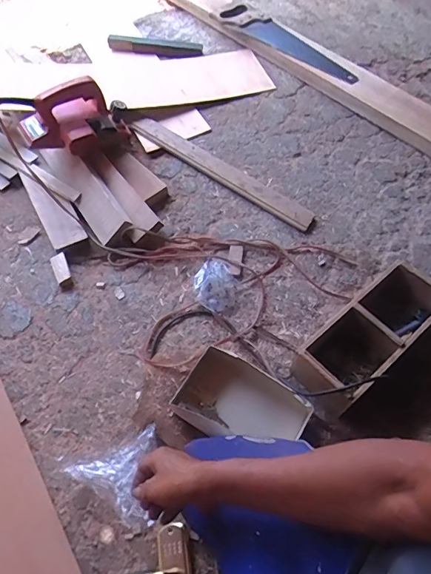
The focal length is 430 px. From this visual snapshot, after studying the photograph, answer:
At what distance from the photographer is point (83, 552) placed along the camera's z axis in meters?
0.678

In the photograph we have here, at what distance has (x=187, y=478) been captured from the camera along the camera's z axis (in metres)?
0.497

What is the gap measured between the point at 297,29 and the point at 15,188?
1.010 meters

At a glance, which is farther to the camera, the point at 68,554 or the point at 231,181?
the point at 231,181

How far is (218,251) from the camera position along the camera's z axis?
97.2 cm

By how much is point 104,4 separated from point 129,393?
1377mm

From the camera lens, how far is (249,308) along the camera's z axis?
90.1 centimetres

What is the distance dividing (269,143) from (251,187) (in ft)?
0.610

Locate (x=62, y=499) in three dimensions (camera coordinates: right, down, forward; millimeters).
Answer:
(-256, 357, 717)

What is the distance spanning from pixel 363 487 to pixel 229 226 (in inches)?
27.71

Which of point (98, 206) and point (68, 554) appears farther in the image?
point (98, 206)

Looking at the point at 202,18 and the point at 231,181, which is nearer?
the point at 231,181

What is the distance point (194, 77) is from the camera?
1.237 m

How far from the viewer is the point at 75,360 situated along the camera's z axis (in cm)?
84.8

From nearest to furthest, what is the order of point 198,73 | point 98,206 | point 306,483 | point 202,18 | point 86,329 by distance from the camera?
1. point 306,483
2. point 86,329
3. point 98,206
4. point 198,73
5. point 202,18

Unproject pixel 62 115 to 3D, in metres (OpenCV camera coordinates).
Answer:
(-0.348, -0.391, 0.973)

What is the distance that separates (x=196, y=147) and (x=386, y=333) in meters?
0.669

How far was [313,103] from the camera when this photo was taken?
48.14 inches

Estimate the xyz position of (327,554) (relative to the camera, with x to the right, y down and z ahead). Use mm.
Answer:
(125, 298, 476)

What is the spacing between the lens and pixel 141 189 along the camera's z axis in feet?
3.336

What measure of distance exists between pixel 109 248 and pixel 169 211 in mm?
176

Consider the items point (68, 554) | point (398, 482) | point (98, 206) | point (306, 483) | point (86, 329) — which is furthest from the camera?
point (98, 206)

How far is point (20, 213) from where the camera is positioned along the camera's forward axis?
3.365 ft
